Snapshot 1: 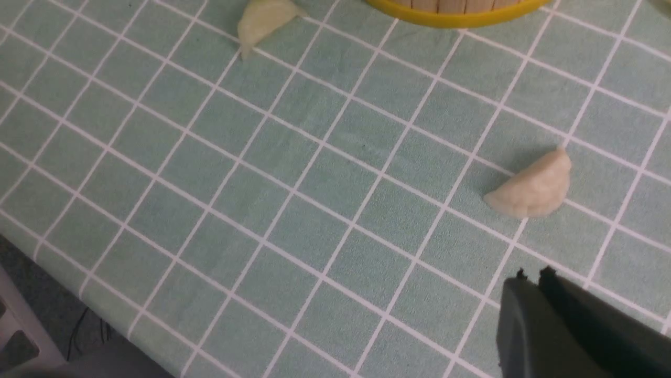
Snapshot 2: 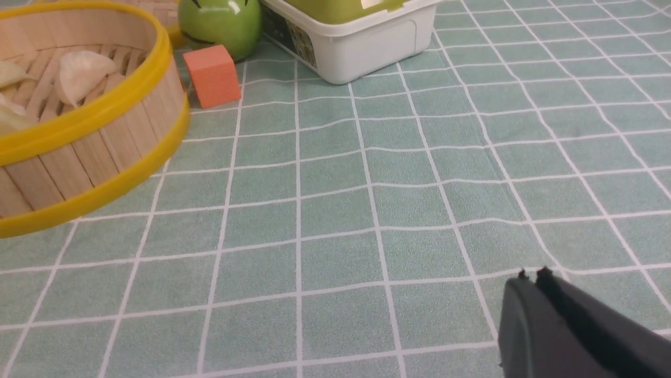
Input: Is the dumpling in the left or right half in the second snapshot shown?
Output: Left.
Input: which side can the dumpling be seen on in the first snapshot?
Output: Right.
